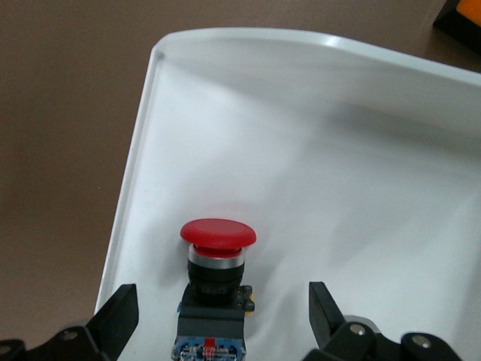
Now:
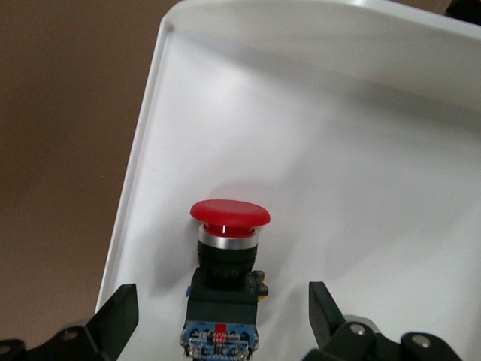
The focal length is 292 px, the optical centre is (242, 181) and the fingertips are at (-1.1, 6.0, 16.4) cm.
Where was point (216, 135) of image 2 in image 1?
[205, 158]
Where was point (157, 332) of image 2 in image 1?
[152, 342]
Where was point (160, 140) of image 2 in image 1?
[153, 163]
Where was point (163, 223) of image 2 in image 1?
[156, 241]
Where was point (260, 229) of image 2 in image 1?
[247, 247]
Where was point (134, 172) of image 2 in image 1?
[127, 193]
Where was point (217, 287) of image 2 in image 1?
[205, 304]
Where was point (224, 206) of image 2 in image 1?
[212, 227]
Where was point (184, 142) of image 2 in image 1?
[175, 165]
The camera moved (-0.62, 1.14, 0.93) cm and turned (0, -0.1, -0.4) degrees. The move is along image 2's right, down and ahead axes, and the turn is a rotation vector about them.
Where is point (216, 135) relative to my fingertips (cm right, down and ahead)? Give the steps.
Match in image 1: (205, 158)
Lens distortion: small
With the camera's turn undone = (205, 158) rotated by (0, 0.1, 0.4) degrees = (206, 158)
Disparity in y = 158 − 135 = 23 px
Pixels from centre = 158 − 181 = -23 px
Depth = (focal length × move down − pixels from centre × move ahead) ÷ disparity = (292 × 1.14 − (-23) × 0.93) ÷ 23 = (332.88 − (-21.39)) ÷ 23 = 354.27 ÷ 23 = 15.4 cm
Right of the camera = (x − centre x) × depth ÷ focal length = (216 − 242) × 15.4 ÷ 292 = -1.4 cm
Down from the camera = (y − centre y) × depth ÷ focal length = (135 − 181) × 15.4 ÷ 292 = -2.4 cm
Offset = (right, down, depth) − fingertips = (-1.4, -2.4, 15.4) − (-1.1, 6.0, 16.4) = (-0.3, -8.4, -1.0) cm
Between the fingers? no
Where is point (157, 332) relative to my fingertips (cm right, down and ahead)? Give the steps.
Match in image 1: (152, 342)
Lens distortion: small
With the camera's turn undone = (152, 342) rotated by (0, 0.1, 0.4) degrees = (151, 341)
Disparity in y = 341 − 332 = 9 px, too small to triangulate
Estimated depth ≈ 17.1 cm
Right of the camera = (x − centre x) × depth ÷ focal length = (157 − 242) × 17.1 ÷ 292 = -5.0 cm
Down from the camera = (y − centre y) × depth ÷ focal length = (332 − 181) × 17.1 ÷ 292 = 8.8 cm
Offset = (right, down, depth) − fingertips = (-5.0, 8.8, 17.1) − (-1.1, 6.0, 16.4) = (-3.9, 2.8, 0.7) cm
Between the fingers? no
